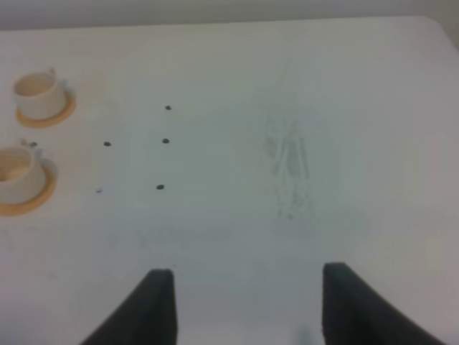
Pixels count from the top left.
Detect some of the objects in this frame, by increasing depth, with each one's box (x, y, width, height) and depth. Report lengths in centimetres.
- white cup: [0, 146, 46, 59], 41.1 cm
- orange coaster: [0, 165, 57, 51], 44.8 cm
- white cup: [13, 68, 54, 52], 49.7 cm
- orange coaster: [16, 92, 60, 37], 54.1 cm

